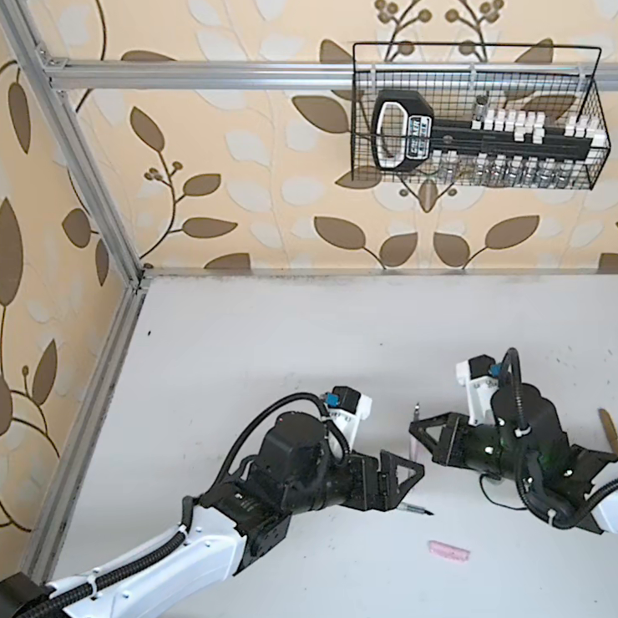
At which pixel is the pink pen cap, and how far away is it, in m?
(442, 548), 0.876 m
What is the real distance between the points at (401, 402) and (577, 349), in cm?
41.6
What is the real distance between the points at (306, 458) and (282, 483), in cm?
3.5
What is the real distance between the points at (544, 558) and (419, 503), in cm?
19.2
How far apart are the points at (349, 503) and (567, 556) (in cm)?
34.0
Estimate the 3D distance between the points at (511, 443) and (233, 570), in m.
0.315
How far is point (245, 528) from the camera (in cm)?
62.2
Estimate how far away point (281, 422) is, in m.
0.657
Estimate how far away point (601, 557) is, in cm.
86.5
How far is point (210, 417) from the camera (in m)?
1.026
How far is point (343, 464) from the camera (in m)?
0.720
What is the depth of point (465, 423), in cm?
76.1
